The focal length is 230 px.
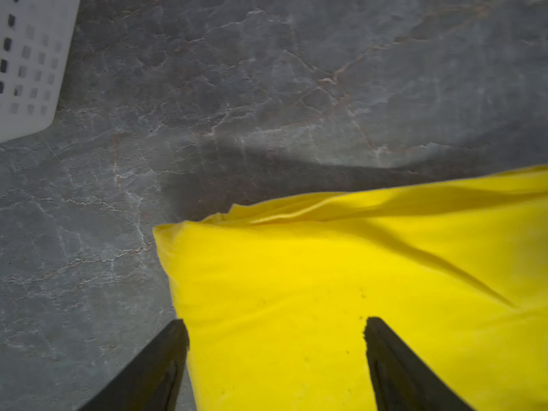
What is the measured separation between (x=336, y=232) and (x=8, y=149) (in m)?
0.268

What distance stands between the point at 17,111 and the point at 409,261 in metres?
0.279

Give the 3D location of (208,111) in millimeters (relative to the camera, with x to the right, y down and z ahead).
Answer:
(-53, -71, 185)

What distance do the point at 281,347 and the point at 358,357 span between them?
7.3 centimetres

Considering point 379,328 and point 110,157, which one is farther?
point 110,157

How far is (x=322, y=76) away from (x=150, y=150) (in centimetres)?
15.1

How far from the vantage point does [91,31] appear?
0.560 feet

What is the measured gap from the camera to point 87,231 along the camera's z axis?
0.200m

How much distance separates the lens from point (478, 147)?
0.201m

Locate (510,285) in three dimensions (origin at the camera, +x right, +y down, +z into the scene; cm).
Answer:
(19.1, 6.0, 18.8)

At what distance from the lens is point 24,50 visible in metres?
0.129

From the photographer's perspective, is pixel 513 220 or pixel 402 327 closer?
pixel 513 220

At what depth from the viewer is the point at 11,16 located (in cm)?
11.5

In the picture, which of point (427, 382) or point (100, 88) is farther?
point (100, 88)

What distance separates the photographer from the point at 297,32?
177 mm

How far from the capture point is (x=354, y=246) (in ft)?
0.552

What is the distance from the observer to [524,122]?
0.199 m
